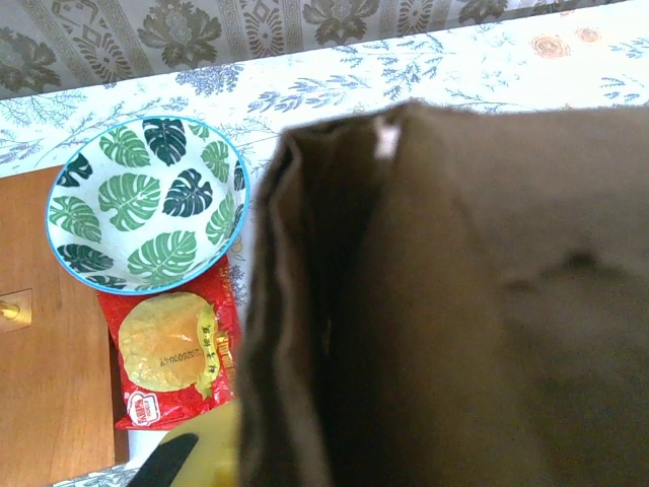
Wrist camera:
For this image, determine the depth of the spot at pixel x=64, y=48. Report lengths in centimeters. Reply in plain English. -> The spot at pixel x=64, y=48 appears at a camera distance of 32.8 cm.
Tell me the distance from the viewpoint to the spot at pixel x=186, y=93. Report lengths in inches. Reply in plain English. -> The z-distance from the camera to the spot at pixel x=186, y=93 is 13.4 in.
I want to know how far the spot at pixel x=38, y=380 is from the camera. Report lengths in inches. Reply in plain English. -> The spot at pixel x=38, y=380 appears at a camera distance of 9.2 in.
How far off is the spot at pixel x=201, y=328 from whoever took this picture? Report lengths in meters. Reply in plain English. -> The distance between the lens and the spot at pixel x=201, y=328 is 0.248 m.
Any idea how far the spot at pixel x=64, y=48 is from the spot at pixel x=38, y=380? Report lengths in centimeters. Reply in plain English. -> A string stretched from the spot at pixel x=64, y=48 to the spot at pixel x=38, y=380 would measure 26.8 cm.
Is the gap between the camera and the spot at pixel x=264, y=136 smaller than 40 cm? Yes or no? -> Yes.
